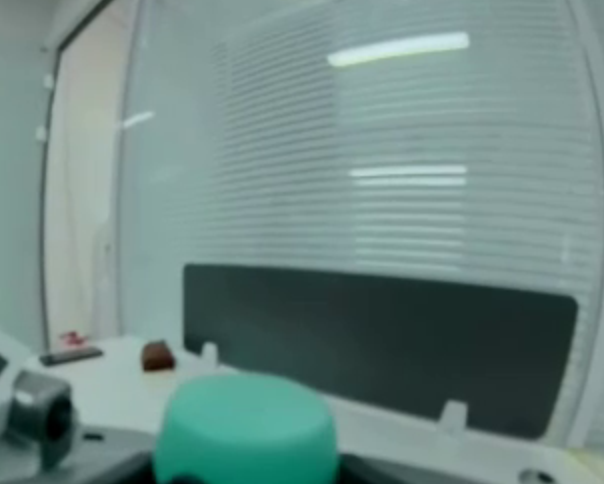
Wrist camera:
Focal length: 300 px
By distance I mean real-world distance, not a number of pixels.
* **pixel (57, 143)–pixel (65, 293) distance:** 1012 millimeters
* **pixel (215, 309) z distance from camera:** 675 millimeters
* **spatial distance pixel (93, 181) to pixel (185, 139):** 1583 millimeters
